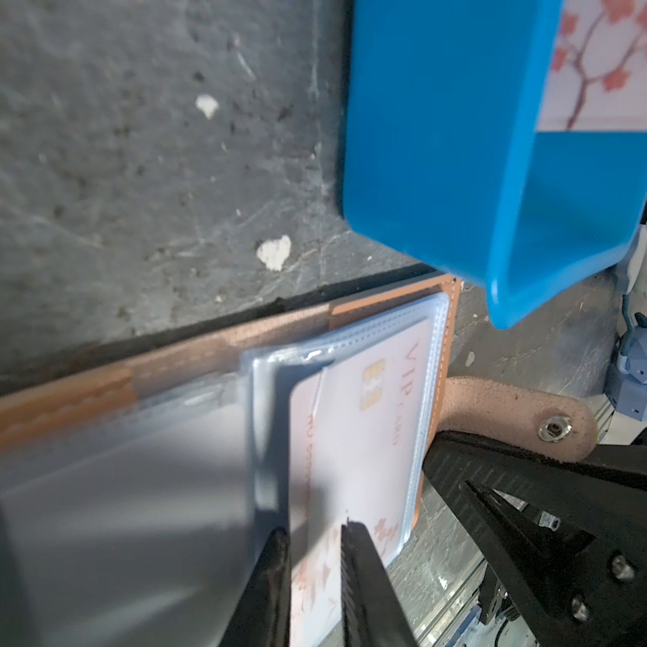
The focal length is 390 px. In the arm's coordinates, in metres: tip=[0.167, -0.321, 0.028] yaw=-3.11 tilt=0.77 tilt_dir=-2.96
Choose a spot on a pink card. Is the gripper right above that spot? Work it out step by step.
Pink card: at (357, 435)
Where the gripper would land: (294, 532)
Offset right in the picture ≈ 0.024 m
Offset up in the picture ≈ 0.017 m
Picture right, in the arm's axes = (cos(yaw), sin(yaw)) = (cos(-3.11), sin(-3.11)) = (-1.000, -0.032)
Picture up, in the arm's axes = (-sin(yaw), cos(yaw)) = (0.032, -1.000)
Move = offset right × picture right + offset up × picture up = 0.024 × (-1.000, -0.032) + 0.017 × (0.032, -1.000) = (-0.023, -0.018) m
Target = tip + move = (0.167, -0.321) + (-0.023, -0.018) = (0.144, -0.339) m
Distance to move = √((-0.023)² + (-0.018)²) = 0.029 m
Lined up (within 0.02 m)? 0.029 ≥ 0.02, so no
